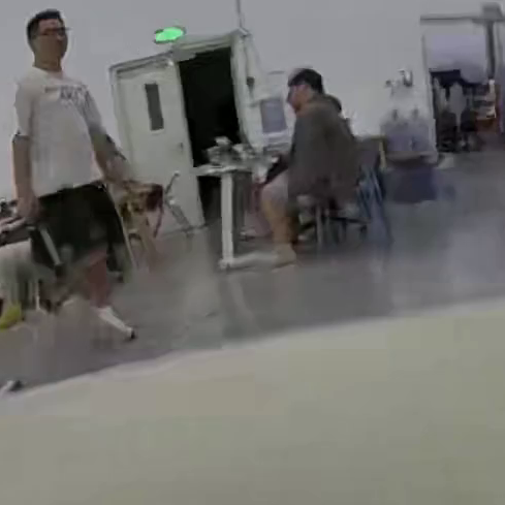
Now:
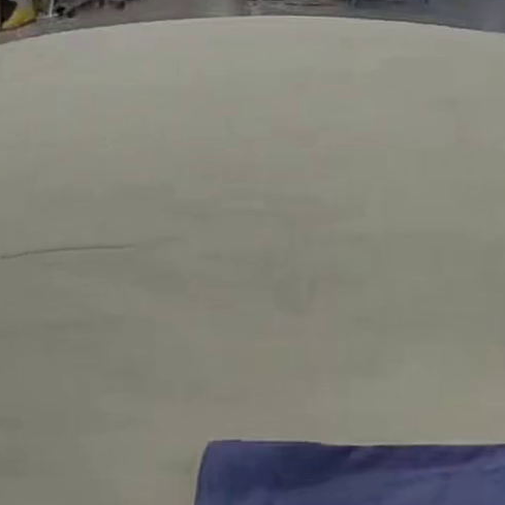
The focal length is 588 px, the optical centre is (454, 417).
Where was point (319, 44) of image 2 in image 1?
[293, 385]
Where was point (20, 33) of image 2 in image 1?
[10, 341]
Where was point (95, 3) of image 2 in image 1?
[78, 293]
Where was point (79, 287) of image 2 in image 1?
out of view
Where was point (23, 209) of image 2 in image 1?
out of view
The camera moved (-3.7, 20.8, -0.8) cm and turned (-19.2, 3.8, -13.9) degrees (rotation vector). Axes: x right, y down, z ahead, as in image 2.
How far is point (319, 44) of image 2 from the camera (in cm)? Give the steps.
In image 1: (293, 385)
Lens distortion: too large to triangulate
Depth ≈ 84.7 cm
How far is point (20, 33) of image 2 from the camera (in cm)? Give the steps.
In image 1: (10, 341)
Lens distortion: too large to triangulate
Depth ≈ 274.2 cm
